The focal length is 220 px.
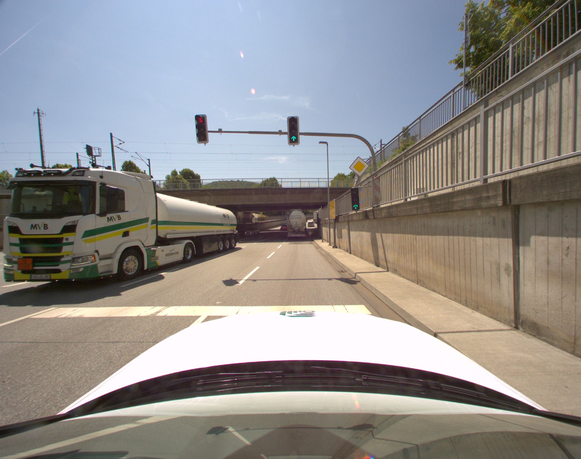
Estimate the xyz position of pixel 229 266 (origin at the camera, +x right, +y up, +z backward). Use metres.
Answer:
(-2.84, -1.67, -9.56)

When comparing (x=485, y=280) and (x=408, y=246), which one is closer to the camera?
(x=485, y=280)

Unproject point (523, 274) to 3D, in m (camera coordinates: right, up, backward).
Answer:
(2.90, -0.57, -2.75)

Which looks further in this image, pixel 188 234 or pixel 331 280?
pixel 188 234

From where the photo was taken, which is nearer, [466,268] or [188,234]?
[466,268]

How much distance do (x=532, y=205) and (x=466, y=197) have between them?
88 cm

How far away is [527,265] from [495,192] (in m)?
0.97

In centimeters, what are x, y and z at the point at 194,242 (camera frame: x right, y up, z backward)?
(-511, -70, -1105)

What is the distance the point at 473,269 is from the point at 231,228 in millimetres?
15816

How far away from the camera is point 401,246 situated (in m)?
5.98

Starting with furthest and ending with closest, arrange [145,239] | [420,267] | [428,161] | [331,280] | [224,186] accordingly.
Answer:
[224,186] → [145,239] → [331,280] → [420,267] → [428,161]

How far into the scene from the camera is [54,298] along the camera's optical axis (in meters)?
5.42

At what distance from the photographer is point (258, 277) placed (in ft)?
24.0

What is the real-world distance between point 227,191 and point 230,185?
0.80 meters

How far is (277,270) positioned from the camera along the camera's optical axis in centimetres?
841

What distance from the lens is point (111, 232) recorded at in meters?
6.39

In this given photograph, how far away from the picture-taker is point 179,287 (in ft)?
20.2

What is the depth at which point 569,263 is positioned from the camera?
7.47 feet

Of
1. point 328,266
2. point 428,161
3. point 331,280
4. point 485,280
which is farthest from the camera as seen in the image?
point 328,266

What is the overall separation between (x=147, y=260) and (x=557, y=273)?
9.63 meters

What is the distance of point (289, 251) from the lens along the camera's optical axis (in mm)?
15262

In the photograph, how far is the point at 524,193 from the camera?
2590 mm

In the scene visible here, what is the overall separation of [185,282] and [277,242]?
18360 millimetres
